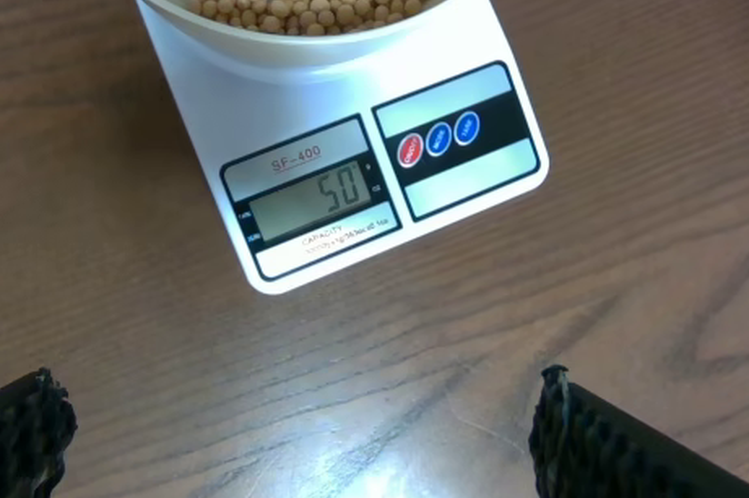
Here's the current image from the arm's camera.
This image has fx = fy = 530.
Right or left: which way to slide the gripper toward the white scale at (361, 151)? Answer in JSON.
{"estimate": "right"}
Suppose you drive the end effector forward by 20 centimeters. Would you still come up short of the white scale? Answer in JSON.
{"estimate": false}
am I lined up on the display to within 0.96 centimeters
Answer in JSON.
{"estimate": false}
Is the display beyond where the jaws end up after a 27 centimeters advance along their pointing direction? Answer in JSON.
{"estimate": false}
